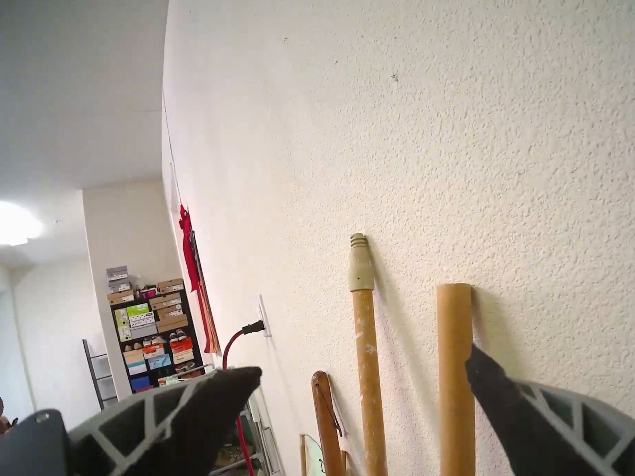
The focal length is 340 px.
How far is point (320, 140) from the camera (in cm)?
47.3
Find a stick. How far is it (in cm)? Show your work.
Location: (453, 297)
Edge pixels: (440, 458), (474, 458)
Span in the image = 474 − 440 = 34 px
Real span ≈ 2.8 cm
Distance from the camera = focal length × real span / span in the image = 340 × 2.8 / 34 = 28.0 cm
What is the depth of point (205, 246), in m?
1.595
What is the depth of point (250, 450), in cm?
126.2
